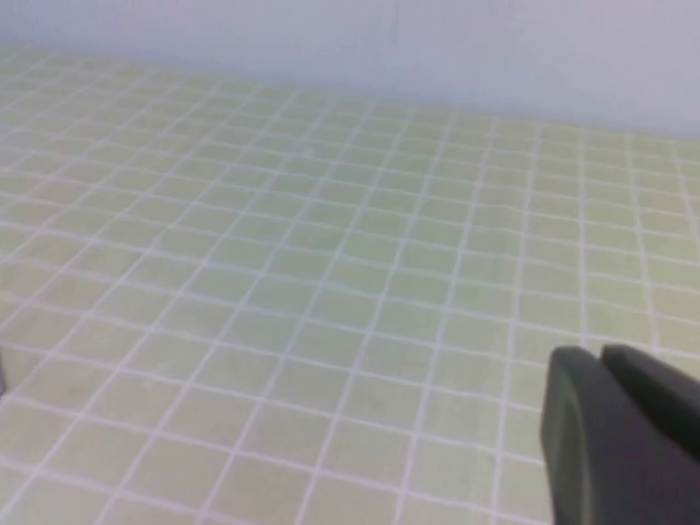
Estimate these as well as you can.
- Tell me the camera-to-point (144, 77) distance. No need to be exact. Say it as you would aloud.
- thirty-six inches
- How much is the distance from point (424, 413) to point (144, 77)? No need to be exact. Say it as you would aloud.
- twenty-seven inches
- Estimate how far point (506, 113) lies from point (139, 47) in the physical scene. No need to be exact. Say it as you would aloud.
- twenty inches
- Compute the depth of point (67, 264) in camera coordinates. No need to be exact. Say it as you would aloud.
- twenty-one inches
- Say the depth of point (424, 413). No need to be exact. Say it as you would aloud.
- sixteen inches
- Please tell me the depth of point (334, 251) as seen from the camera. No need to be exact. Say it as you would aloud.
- twenty-two inches
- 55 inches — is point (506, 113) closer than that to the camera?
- yes
